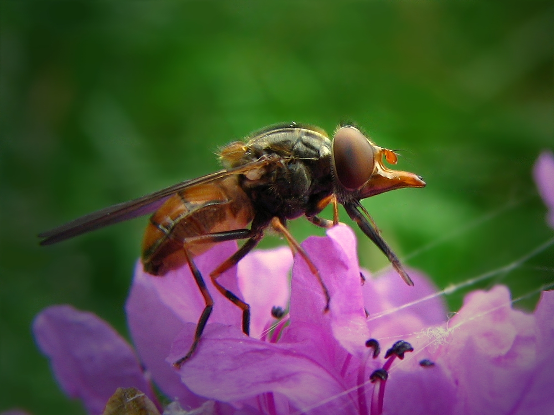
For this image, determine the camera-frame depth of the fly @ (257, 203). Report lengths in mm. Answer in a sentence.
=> The distance between the lens and the fly @ (257, 203) is 33 millimeters.
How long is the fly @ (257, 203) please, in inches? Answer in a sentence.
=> In real life, the fly @ (257, 203) is about 0.5 inches long.
